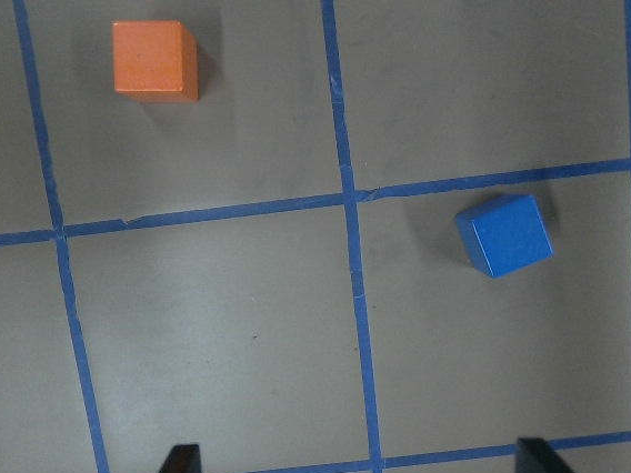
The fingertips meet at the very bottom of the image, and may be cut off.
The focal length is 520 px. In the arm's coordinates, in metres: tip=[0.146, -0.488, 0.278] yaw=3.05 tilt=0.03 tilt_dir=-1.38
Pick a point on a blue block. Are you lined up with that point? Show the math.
Blue block: pixel (503, 232)
Going straight down, the gripper lands at: (334, 306)
Offset right in the image ≈ 0.125 m
Offset up in the image ≈ 0.062 m
Image right, in the arm's axes = (cos(yaw), sin(yaw)) = (cos(3.05), sin(3.05)) = (-0.996, 0.091)
Image up, in the arm's axes = (-sin(yaw), cos(yaw)) = (-0.091, -0.996)
Move = offset right * image right + offset up * image up = 0.125 * (-0.996, 0.091) + 0.062 * (-0.091, -0.996) = (-0.130, -0.050) m
New position = tip + move = (0.146, -0.488) + (-0.130, -0.050) = (0.016, -0.538) m
Length of the move = sqrt((-0.130)^2 + (-0.050)^2) = 0.139 m
Lined up (within 0.02 m)? 0.139 >= 0.02, so no
